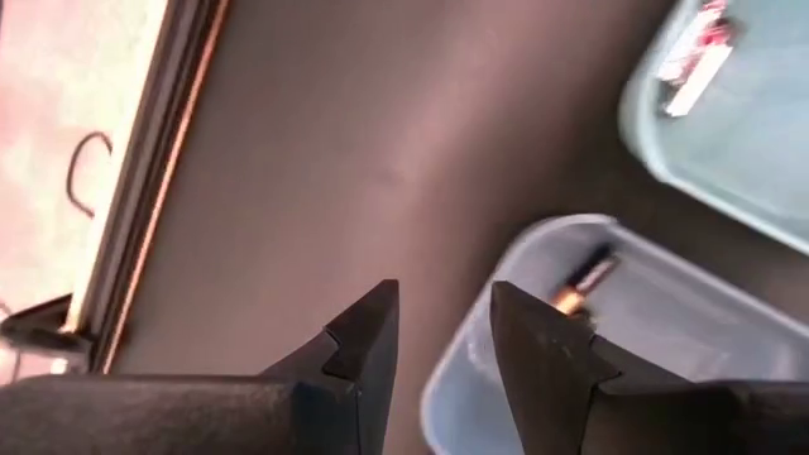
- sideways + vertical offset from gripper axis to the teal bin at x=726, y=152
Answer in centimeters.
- 16.0 cm right, then 2.1 cm up.
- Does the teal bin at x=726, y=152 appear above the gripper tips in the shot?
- Yes.
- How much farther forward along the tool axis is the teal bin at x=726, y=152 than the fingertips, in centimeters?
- 12.3 cm.
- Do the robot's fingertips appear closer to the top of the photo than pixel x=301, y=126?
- No.
